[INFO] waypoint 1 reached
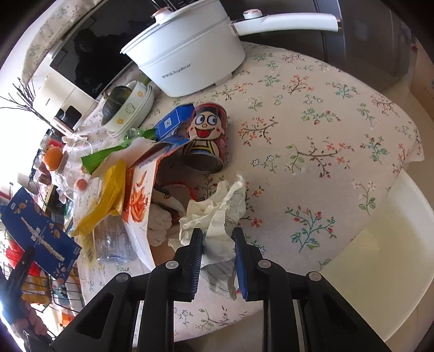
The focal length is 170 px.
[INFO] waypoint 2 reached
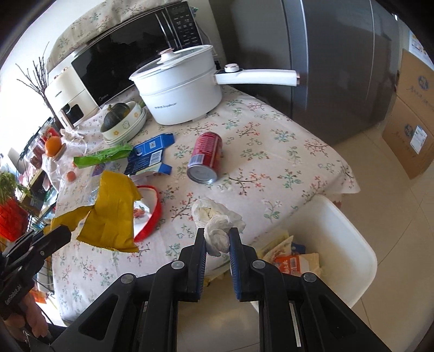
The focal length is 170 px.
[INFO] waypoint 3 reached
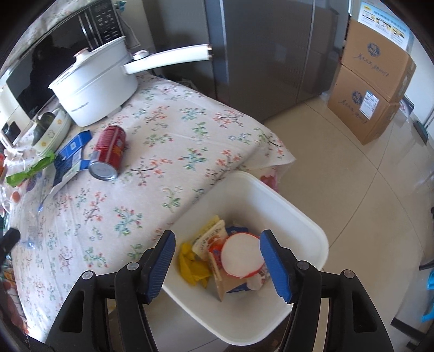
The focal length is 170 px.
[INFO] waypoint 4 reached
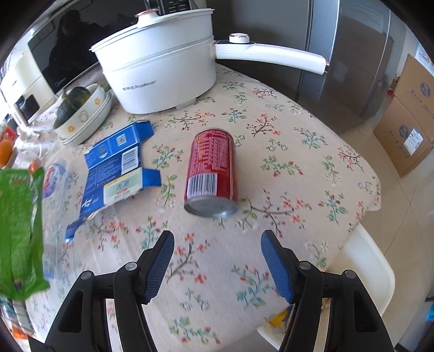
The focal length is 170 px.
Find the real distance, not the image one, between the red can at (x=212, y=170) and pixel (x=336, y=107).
478 millimetres.
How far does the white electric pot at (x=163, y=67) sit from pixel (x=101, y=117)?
188 millimetres.
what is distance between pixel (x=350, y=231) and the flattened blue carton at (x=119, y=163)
329 millimetres.
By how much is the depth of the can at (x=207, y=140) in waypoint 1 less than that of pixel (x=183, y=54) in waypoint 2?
133 millimetres.
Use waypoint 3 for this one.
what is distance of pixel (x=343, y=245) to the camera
426 millimetres.
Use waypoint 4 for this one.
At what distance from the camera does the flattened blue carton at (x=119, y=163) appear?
222 millimetres.
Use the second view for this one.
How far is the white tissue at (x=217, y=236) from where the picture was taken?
111 millimetres.
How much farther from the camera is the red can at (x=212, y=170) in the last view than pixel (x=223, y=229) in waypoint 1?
28 millimetres.
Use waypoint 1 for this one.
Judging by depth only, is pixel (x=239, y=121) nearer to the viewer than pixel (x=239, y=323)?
No.
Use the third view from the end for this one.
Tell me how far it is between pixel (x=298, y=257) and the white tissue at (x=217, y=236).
372 millimetres.
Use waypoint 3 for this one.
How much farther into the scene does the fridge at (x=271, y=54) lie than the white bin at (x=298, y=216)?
130 millimetres.
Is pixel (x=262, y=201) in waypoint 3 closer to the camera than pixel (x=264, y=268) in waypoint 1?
No.
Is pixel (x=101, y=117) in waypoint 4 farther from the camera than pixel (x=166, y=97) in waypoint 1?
No.
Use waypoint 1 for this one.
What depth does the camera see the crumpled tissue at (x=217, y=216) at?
121 millimetres.
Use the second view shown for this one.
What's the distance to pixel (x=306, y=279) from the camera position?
63 millimetres.
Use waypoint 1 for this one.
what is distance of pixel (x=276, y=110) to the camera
203 millimetres.
